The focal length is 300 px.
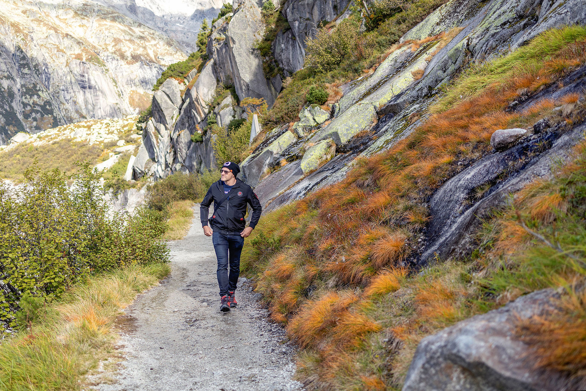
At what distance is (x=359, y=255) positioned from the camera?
13.4 feet

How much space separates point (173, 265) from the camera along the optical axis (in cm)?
875

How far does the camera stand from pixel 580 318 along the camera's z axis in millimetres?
1558

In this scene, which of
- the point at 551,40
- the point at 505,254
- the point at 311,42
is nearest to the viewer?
the point at 505,254

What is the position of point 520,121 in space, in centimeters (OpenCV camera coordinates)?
(311, -102, 416)

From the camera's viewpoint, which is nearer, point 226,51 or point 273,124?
point 273,124

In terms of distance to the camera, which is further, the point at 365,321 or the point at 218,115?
the point at 218,115

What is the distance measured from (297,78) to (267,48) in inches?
432

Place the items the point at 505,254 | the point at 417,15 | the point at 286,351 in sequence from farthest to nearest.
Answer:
the point at 417,15 > the point at 286,351 > the point at 505,254

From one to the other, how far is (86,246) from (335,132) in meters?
8.45

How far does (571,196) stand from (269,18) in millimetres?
33992

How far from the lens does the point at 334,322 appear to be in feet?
11.1

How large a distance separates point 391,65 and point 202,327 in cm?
1296

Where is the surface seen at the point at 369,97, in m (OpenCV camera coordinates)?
(3.03, -3.87, 11.98)

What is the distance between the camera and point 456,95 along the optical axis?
6984mm

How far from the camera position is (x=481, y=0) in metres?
12.0

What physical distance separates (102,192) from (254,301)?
449 cm

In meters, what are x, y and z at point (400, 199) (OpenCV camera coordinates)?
(1.64, 0.06, 4.63)

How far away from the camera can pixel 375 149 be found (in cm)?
836

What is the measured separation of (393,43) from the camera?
15883mm

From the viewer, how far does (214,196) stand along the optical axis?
543 cm

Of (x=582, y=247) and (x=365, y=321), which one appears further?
(x=365, y=321)

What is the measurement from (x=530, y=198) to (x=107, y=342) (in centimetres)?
481
